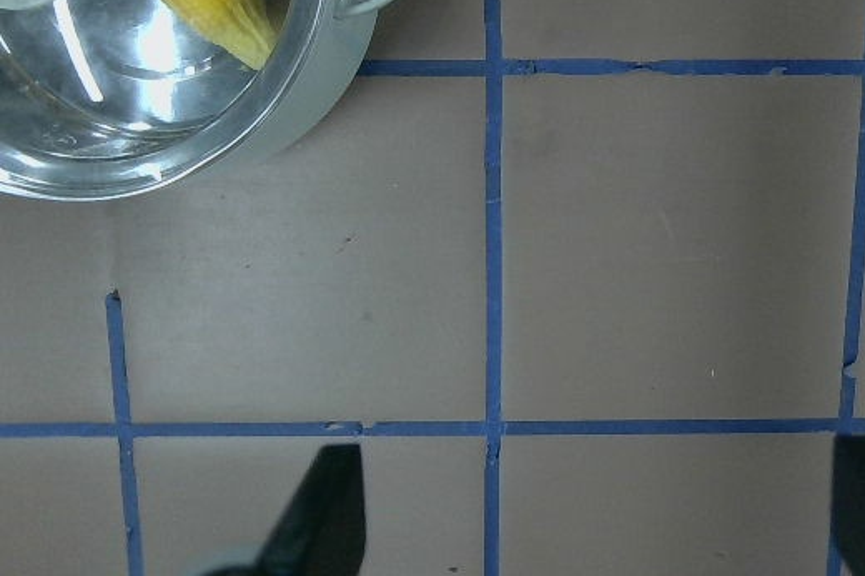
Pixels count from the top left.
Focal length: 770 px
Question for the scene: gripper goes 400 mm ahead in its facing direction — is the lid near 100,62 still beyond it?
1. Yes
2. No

2

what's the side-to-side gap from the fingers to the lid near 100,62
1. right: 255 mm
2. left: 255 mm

2

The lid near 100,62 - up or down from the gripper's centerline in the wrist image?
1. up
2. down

1

